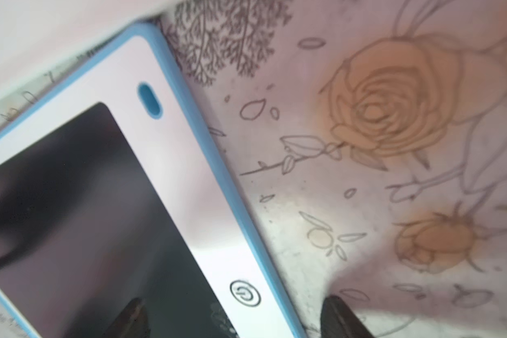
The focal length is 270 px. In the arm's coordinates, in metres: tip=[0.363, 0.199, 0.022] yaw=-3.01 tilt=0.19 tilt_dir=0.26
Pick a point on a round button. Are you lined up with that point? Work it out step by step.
Round button: at (245, 293)
Going straight down, the gripper lands at: (240, 292)
Error right in the image ≈ 0.002 m
Error up in the image ≈ 0.000 m
Image right, in the arm's axes = (cos(yaw), sin(yaw)) = (cos(-3.01), sin(-3.01)) = (-0.991, -0.131)
Image up, in the arm's axes = (-sin(yaw), cos(yaw)) = (0.131, -0.991)
Move = error right * image right + error up * image up = 0.002 * (-0.991, -0.131) + 0.000 * (0.131, -0.991) = (-0.002, 0.000) m
Target = tip + move = (0.363, 0.199) + (-0.002, 0.000) = (0.361, 0.199) m
Distance to move = sqrt((-0.002)^2 + 0.000^2) = 0.002 m
Lined up (within 0.02 m)? 0.002 < 0.02, so yes
